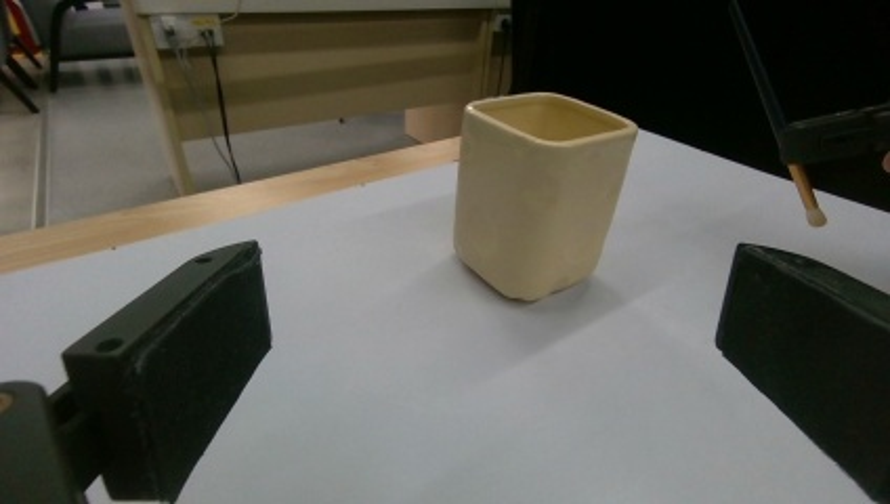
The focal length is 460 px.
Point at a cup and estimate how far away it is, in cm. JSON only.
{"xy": [540, 190], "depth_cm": 24.6}
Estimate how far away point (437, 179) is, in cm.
44.6
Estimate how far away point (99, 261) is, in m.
0.310
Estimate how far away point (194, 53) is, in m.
1.287
